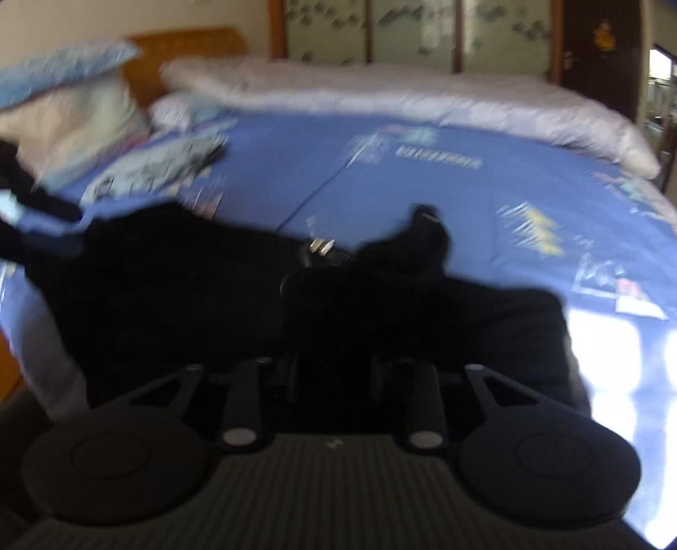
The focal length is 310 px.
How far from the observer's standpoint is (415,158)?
0.581m

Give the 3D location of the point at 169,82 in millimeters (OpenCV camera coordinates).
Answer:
(-754, -861, 1094)

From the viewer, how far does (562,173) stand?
54.7cm

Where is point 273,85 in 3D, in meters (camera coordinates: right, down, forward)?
(-0.249, -0.755, 1.099)

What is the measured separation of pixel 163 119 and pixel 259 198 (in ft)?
2.694

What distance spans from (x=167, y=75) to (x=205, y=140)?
0.936m

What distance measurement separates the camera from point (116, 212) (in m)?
0.477

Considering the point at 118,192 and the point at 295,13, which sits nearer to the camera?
the point at 118,192

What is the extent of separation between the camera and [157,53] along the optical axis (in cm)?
101.1

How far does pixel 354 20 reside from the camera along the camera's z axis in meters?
1.697

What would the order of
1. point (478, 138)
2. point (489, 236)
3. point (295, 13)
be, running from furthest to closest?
point (295, 13), point (478, 138), point (489, 236)

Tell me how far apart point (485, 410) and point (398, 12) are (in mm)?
2381

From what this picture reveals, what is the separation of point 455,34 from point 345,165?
1869mm

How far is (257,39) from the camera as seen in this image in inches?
68.62

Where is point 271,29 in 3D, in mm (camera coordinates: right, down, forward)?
(-480, -1826, 1825)

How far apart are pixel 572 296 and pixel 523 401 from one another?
0.294 m

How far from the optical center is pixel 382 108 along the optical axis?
836 millimetres

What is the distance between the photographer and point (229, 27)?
1.415m

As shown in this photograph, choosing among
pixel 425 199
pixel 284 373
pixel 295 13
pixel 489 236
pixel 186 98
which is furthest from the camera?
pixel 295 13

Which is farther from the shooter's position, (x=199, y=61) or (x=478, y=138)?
(x=199, y=61)

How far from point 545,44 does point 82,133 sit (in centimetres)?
249.0

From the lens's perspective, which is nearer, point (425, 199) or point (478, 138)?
point (425, 199)

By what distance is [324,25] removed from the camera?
1.773m
